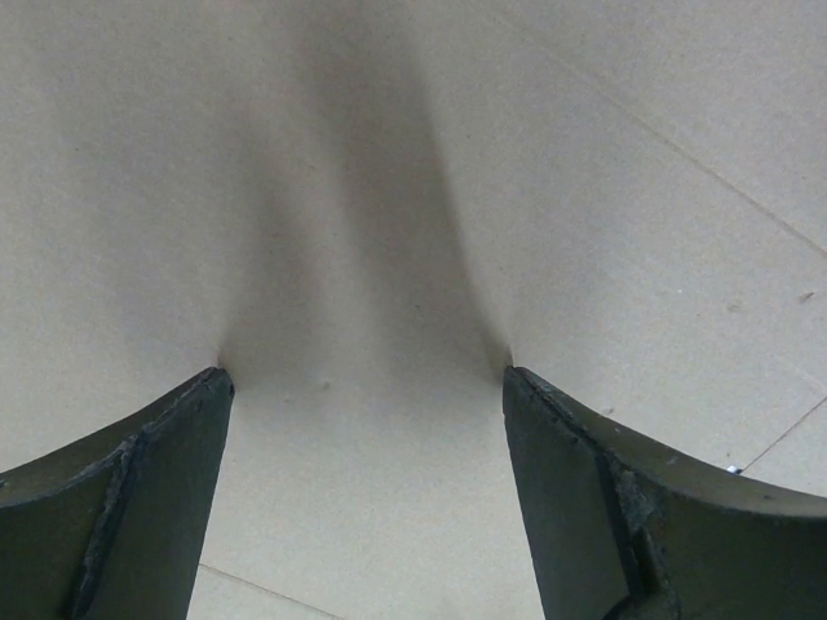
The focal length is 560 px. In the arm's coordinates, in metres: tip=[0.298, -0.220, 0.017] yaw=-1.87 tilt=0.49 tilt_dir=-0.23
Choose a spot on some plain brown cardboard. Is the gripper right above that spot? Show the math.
Plain brown cardboard: pixel (363, 194)
Spot straight below the gripper: (365, 370)
Offset right in the picture ~ 0.000 m
Offset up in the picture ~ 0.049 m
Picture right, in the arm's axes = (cos(yaw), sin(yaw)) = (cos(-1.87), sin(-1.87)) = (-0.295, -0.956)
Picture up, in the arm's axes = (-sin(yaw), cos(yaw)) = (0.956, -0.295)
Move = offset right * picture right + offset up * picture up = 0.000 * (-0.295, -0.956) + 0.049 * (0.956, -0.295) = (0.047, -0.014) m
Target = tip + move = (0.298, -0.220) + (0.047, -0.014) = (0.345, -0.234) m
Length of the move = sqrt(0.047**2 + (-0.014)**2) = 0.049 m
Lined up (within 0.02 m)? 0.049 >= 0.02, so no
